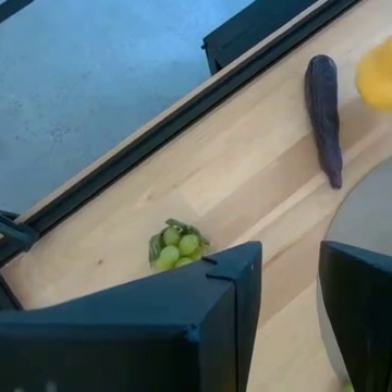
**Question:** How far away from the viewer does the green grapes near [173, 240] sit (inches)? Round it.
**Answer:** about 15 inches

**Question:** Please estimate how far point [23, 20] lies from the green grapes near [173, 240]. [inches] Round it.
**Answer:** about 62 inches

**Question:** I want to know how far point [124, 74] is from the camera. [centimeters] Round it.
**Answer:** about 145 centimeters

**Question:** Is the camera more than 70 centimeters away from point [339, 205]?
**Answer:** no

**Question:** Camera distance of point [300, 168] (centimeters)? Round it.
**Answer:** about 42 centimeters

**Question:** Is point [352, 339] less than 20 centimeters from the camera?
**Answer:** yes

